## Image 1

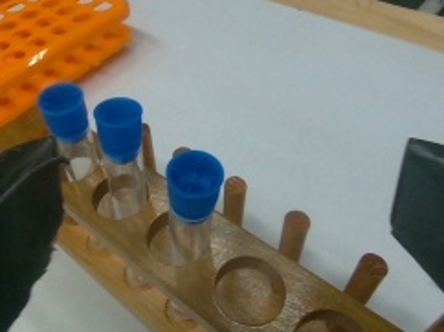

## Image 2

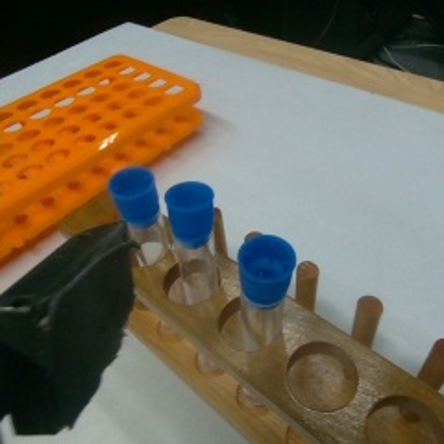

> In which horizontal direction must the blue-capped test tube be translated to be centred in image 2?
right
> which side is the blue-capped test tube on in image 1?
left
